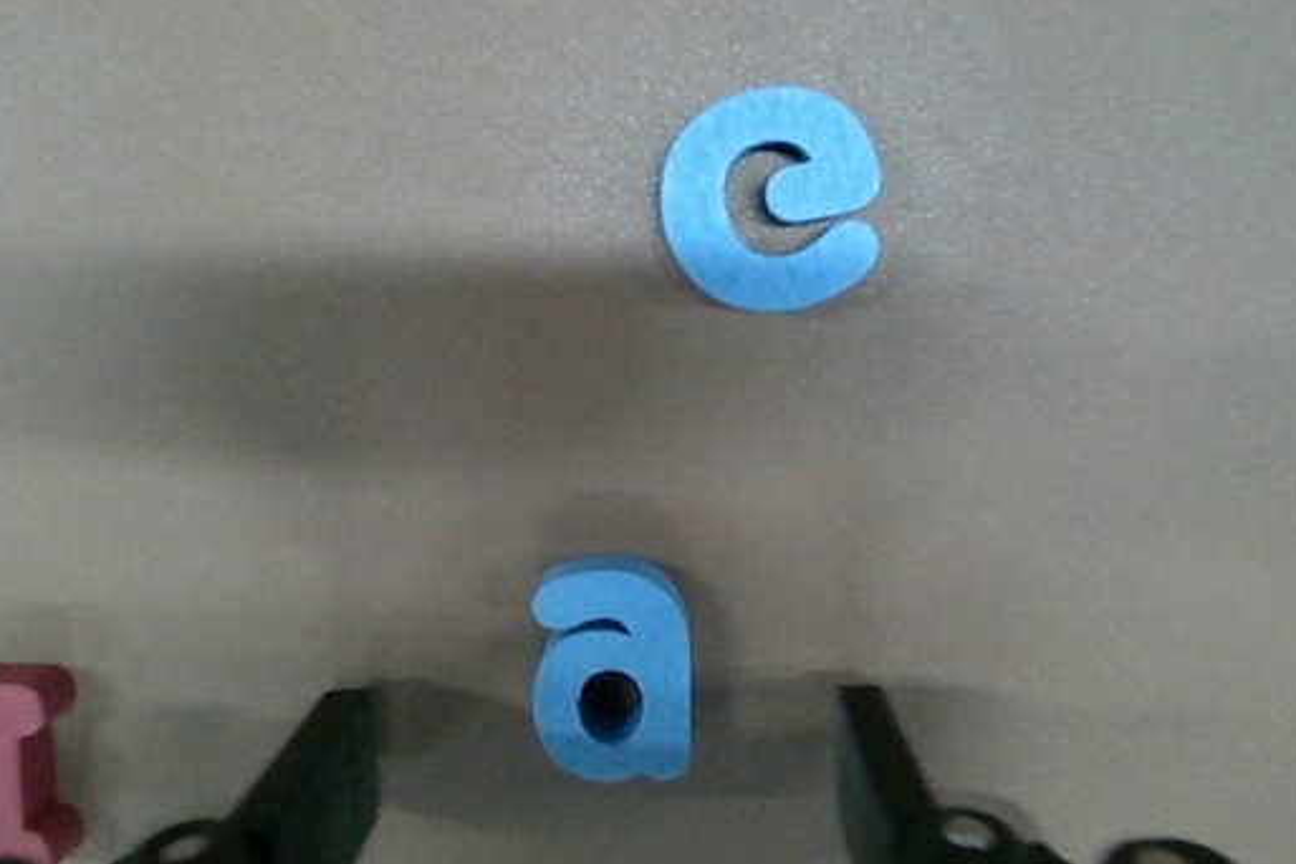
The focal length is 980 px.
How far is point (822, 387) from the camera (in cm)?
14.6
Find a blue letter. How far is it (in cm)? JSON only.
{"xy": [617, 663], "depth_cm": 14.3}
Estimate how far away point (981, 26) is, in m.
0.139
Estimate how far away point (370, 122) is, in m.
0.141
